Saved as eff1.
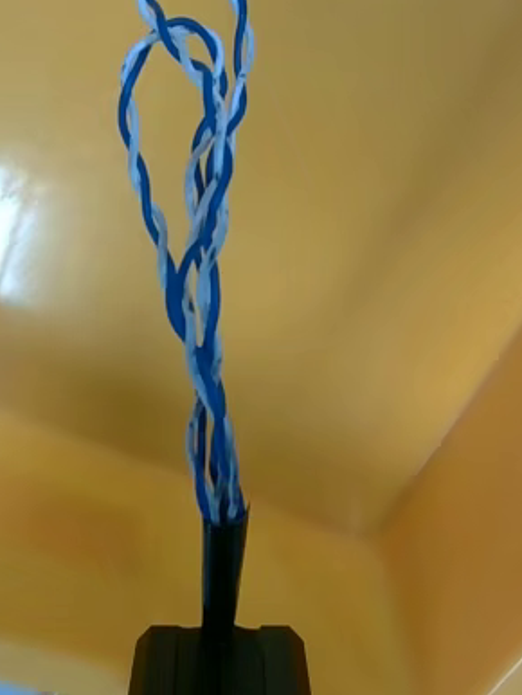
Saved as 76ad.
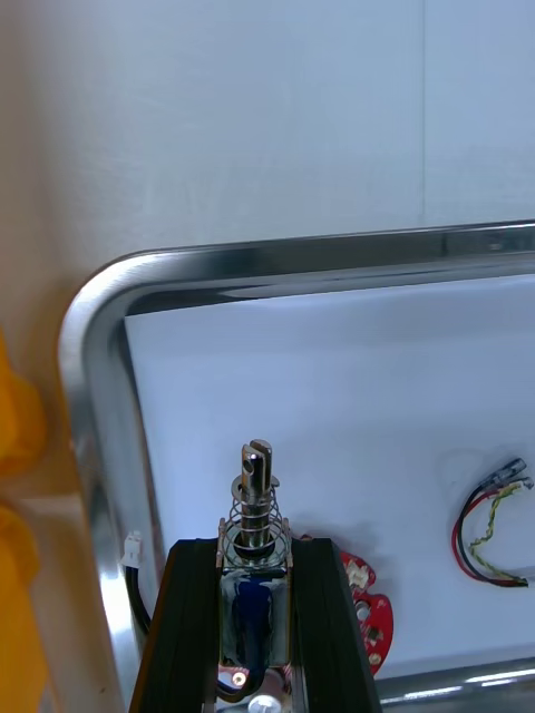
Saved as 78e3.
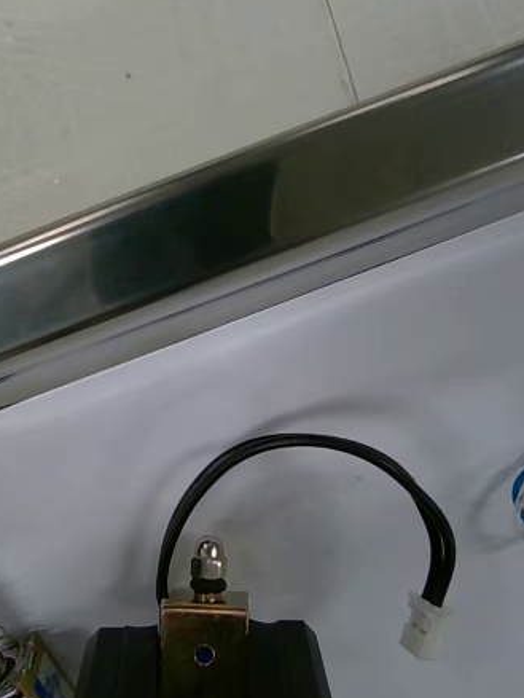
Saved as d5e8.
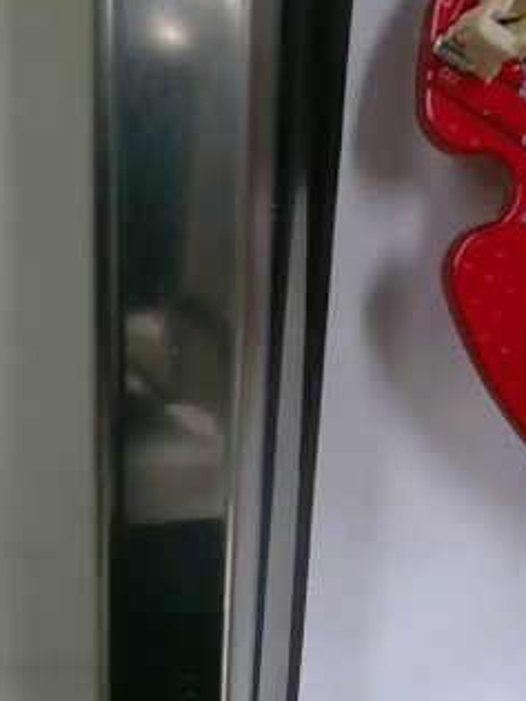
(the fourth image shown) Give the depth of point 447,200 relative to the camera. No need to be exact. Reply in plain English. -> About 98 millimetres from the camera.
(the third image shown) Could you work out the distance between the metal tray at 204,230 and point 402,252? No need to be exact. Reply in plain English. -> Just about 43 millimetres.
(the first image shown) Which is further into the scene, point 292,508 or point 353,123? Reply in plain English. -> That's point 292,508.
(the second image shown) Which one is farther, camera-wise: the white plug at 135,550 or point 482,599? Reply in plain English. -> point 482,599
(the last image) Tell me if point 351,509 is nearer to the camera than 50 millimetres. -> No.
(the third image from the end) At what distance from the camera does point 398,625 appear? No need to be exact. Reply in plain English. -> Close to 226 millimetres.
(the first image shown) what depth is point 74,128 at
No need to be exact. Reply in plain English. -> I'd estimate 164 millimetres.
